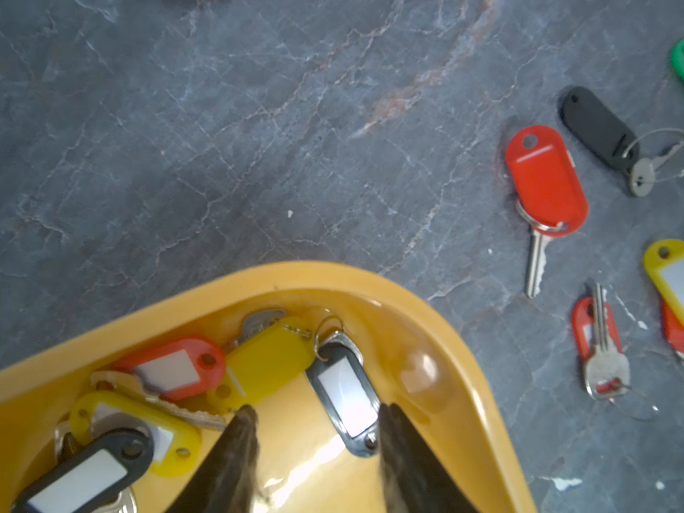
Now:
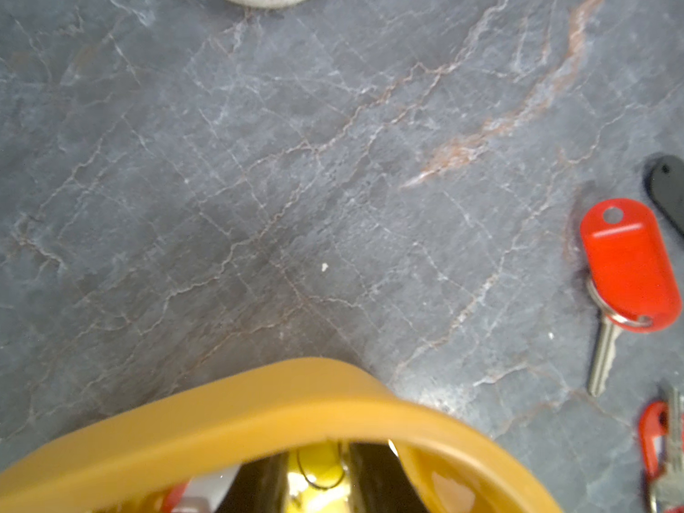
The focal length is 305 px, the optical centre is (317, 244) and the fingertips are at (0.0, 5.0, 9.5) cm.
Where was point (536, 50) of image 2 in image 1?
[455, 7]
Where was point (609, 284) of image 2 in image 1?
[531, 199]
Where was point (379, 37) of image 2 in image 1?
[316, 10]
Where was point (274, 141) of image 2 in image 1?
[235, 110]
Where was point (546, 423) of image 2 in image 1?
[493, 325]
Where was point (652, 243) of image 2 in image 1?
[562, 159]
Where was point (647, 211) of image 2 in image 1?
[557, 134]
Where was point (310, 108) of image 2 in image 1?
[262, 78]
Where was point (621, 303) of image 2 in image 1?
[541, 214]
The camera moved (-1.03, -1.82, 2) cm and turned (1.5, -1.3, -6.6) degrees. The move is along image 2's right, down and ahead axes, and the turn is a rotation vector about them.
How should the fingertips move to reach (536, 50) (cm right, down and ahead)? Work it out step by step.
Same point in image 1: (455, 7)
Lens distortion: small
Corrected for the turn = (455, 7) rotated by (-1.5, 1.3, 6.6) degrees = (486, 34)
Disparity in x = 486 - 536 = -50 px
Pixels from centre = 486 - 317 = 169 px
Depth = (focal length × move right - pixels from centre × move ahead) / disparity = (305 × (-1.03) - 169 × 2) / (-50) = (-314.15 - 338) / (-50) = -652.15 / (-50) = 13.0 cm
Right of the camera ≈ 9.4 cm
Down from the camera ≈ -7.8 cm
From the fingertips = (right, down, depth) - fingertips = (9.4, -7.8, 13.0) - (0.0, 5.0, 9.5) = (9.4, -12.8, 3.5) cm
Is that point where the fingertips would close? no
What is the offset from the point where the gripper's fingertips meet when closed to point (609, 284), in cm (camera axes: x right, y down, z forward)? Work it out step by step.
Same point in image 1: (531, 199)
Lens distortion: small
Corrected for the turn = (531, 199) rotated by (-1.5, 1.3, 6.6) degrees = (544, 232)
Disparity in x = 544 - 609 = -65 px
Pixels from centre = 544 - 317 = 227 px
Depth = (focal length × move right - pixels from centre × move ahead) / disparity = (305 × (-1.03) - 227 × 2) / (-65) = (-314.15 - 454) / (-65) = -768.15 / (-65) = 11.8 cm
Right of the camera = (x - centre x) × depth / focal length = (609 - 317) × 11.8 / 305 = 11.3 cm
Down from the camera = (y - centre y) × depth / focal length = (284 - 244) × 11.8 / 305 = 1.5 cm
From the fingertips = (right, down, depth) - fingertips = (11.3, 1.5, 11.8) - (0.0, 5.0, 9.5) = (11.3, -3.5, 2.3) cm
Is that point where the fingertips would close? no
